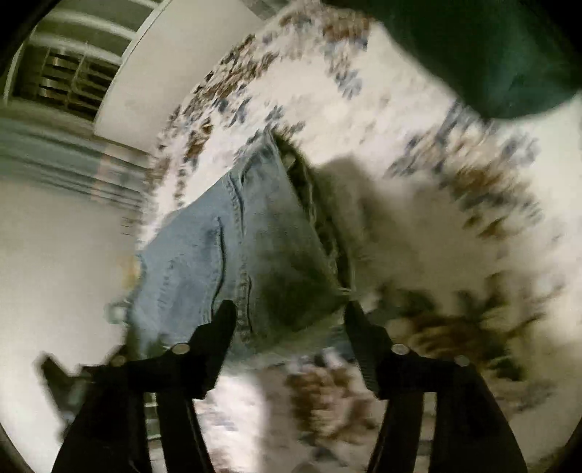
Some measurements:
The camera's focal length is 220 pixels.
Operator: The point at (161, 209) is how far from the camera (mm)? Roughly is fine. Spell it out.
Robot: seven hundred eight millimetres
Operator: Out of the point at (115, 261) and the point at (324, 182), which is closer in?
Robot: the point at (324, 182)
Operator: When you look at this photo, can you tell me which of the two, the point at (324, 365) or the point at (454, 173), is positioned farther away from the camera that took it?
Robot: the point at (324, 365)
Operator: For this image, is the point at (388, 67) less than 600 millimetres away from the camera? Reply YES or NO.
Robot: YES
